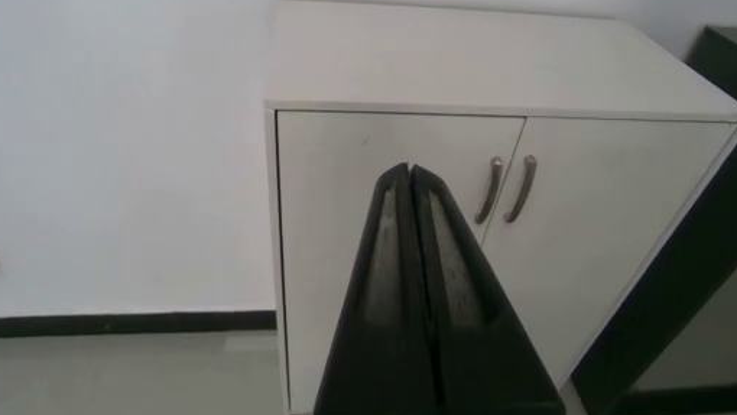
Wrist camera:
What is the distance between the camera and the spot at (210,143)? Estimated at 80.5 cm.
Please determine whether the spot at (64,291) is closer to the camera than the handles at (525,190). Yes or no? No
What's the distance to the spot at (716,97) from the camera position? That's 55.1 cm.
